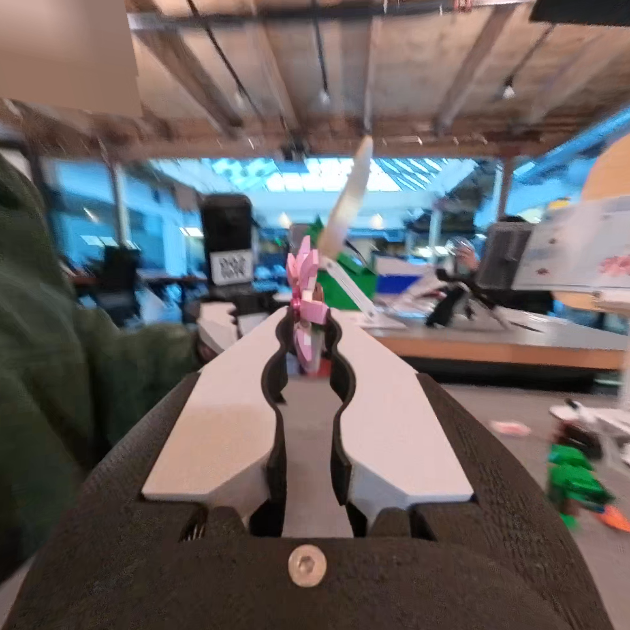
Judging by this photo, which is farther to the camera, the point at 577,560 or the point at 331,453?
the point at 331,453

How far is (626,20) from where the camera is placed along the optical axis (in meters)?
0.562

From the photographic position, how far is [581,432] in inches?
13.60

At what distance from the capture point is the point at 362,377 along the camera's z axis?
0.093m

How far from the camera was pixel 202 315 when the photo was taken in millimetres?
229

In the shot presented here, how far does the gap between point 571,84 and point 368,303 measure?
5.517m

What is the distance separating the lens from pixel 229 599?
43mm

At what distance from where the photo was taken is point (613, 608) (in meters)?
0.179

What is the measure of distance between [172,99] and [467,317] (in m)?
6.079

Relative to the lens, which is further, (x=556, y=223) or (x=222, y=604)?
(x=556, y=223)

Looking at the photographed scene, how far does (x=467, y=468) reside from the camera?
0.067 m

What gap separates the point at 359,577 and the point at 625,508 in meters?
0.356

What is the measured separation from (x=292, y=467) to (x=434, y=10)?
3.864 m

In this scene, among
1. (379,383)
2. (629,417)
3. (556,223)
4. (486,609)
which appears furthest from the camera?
(556,223)

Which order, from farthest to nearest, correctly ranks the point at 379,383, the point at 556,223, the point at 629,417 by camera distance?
the point at 556,223, the point at 629,417, the point at 379,383

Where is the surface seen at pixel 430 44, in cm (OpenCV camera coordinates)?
(131.9, -306.7, 402.5)

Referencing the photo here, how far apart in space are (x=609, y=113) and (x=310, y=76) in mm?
3749

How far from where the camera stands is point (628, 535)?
0.767 ft

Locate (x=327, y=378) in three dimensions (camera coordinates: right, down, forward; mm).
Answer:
(22, 115, 568)

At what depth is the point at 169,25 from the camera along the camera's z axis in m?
3.234

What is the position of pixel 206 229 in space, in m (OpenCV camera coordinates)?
(-0.093, -0.071, 0.285)

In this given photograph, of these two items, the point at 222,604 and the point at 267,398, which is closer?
the point at 222,604

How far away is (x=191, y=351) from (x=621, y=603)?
1.190 ft
